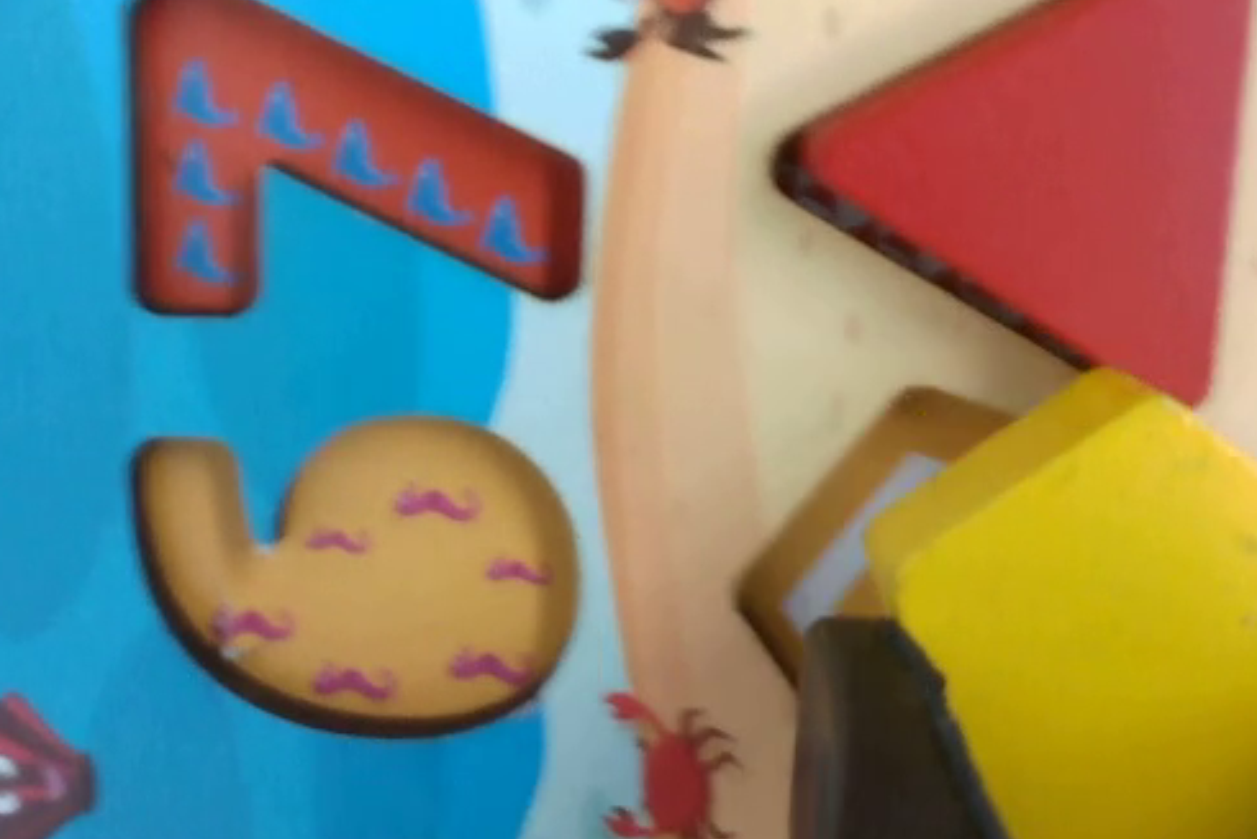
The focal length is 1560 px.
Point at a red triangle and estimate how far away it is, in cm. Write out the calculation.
Pixel: (1078, 180)
Edge pixels: (813, 122), (1234, 169)
Apparent size = sqrt((1234 - 813)^2 + (169 - 122)^2) = 424 px
True size ≈ 3.2 cm
Distance = focal length * true size / apparent size = 1560 * 3.2 / 424 = 11.8 cm
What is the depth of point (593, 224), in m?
0.128
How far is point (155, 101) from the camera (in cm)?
13.0
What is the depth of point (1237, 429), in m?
0.126
